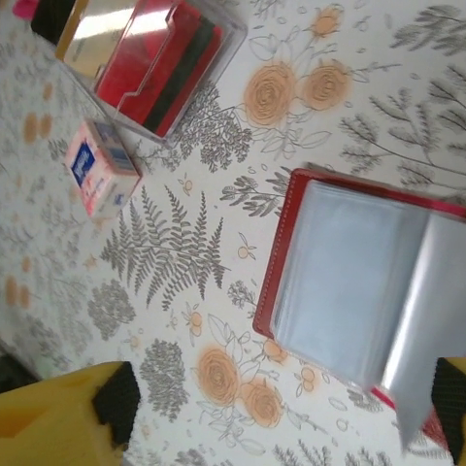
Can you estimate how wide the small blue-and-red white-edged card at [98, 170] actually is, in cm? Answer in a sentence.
To grasp the small blue-and-red white-edged card at [98, 170], the gripper must open about 5.2 cm.
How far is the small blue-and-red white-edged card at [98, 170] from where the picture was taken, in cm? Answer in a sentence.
The estimated depth of the small blue-and-red white-edged card at [98, 170] from the camera is 30.7 cm.
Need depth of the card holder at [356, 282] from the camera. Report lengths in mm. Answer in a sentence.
The camera is separated from the card holder at [356, 282] by 195 mm.
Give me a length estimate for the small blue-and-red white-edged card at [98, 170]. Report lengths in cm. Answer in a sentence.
The longest measurement of the small blue-and-red white-edged card at [98, 170] is around 7.6 cm.
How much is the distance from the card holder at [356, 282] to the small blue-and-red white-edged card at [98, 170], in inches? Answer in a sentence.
The distance from the card holder at [356, 282] to the small blue-and-red white-edged card at [98, 170] is 9.1 in.
